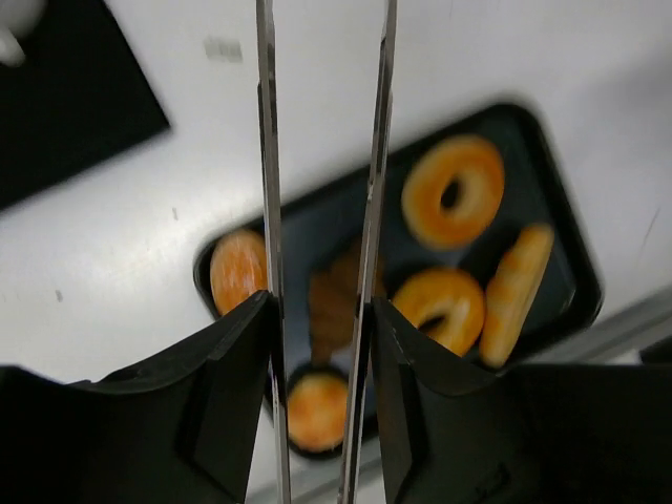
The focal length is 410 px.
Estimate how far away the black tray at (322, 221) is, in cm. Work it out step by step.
Actual span ~ 19.0 cm
Opposite edges: (384, 283), (570, 207)
Apparent span = sqrt((570 - 384)**2 + (283 - 207)**2) = 201 px
Depth = focal length * actual span / apparent span = 410 * 19.0 / 201 = 38.8 cm
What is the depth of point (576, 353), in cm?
43.5
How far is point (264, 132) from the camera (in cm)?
36.4
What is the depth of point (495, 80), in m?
0.383
